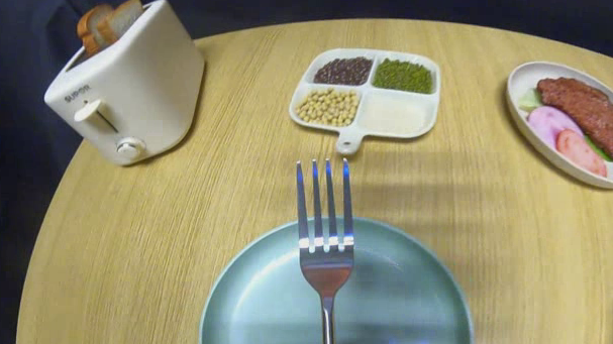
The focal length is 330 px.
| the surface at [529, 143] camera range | 11.4 in |
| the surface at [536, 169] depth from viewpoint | 10.6 in |
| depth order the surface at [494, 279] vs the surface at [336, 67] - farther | the surface at [336, 67] |
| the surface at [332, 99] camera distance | 14.4 in |
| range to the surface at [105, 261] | 12.3 in |
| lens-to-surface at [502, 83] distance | 14.0 in |
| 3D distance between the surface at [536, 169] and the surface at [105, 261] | 18.5 in |
